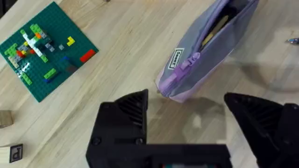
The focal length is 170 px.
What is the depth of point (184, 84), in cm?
28.2
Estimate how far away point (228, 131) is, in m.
0.32
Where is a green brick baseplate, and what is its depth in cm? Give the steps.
Pixel: (44, 51)
Edges: (16, 75), (75, 24)
Apparent size = √((75 − 16)² + (75 − 24)²) = 78 px
Physical size ≈ 16.1 cm
Distance = focal length × physical size ÷ apparent size = 170 × 16.1 ÷ 78 = 35.1 cm
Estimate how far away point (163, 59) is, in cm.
34.7
